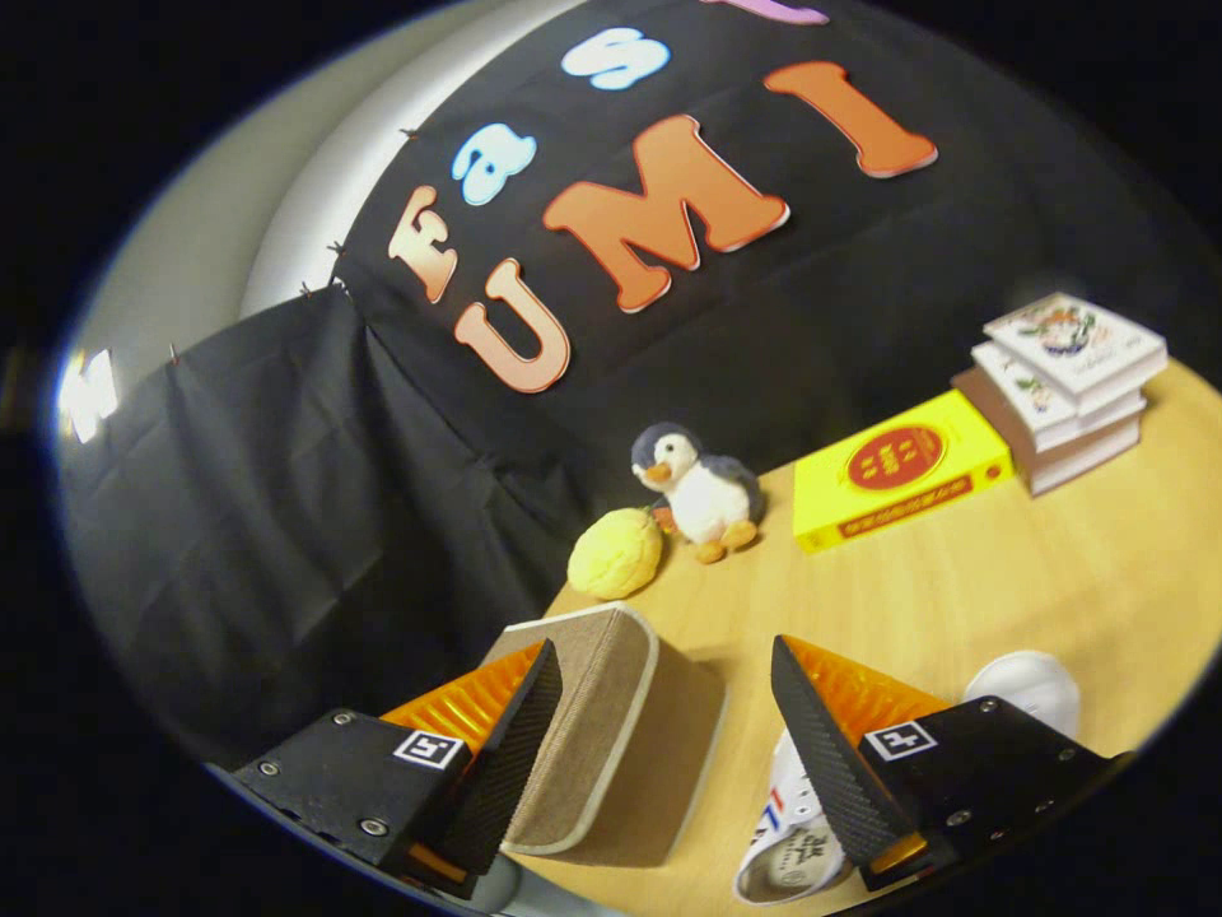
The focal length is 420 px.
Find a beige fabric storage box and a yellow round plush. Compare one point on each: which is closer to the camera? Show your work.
Beige fabric storage box: pixel (597, 726), depth: about 24.6 cm
Yellow round plush: pixel (615, 554), depth: about 62.1 cm
Compare the depths: 24.6 < 62.1
Closer to the camera: beige fabric storage box
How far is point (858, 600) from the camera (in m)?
0.367
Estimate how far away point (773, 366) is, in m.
0.699
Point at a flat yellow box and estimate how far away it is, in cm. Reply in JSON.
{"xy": [896, 484], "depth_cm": 41.7}
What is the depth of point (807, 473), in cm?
56.1
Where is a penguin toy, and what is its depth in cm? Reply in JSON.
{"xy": [699, 490], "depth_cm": 57.9}
